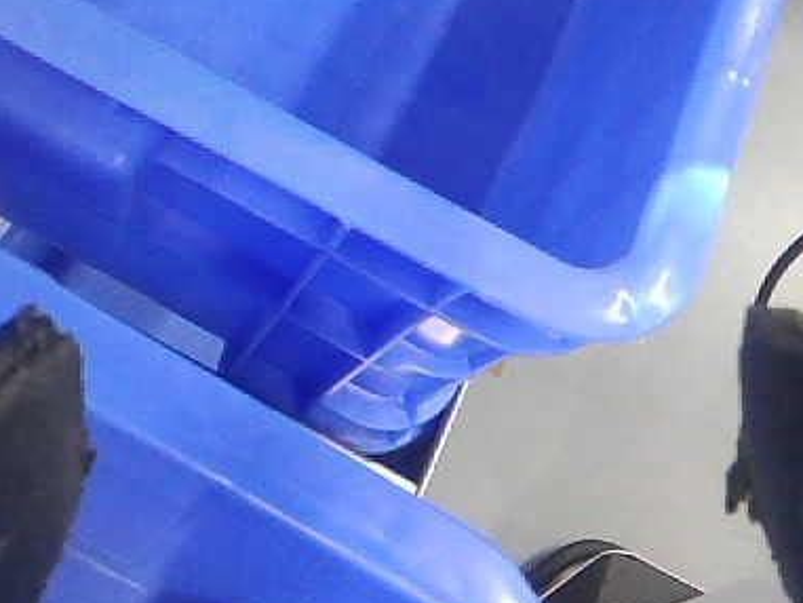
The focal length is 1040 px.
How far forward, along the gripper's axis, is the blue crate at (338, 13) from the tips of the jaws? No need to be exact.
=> 0.31 m
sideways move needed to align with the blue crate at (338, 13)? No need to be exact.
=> Left by 0.02 m
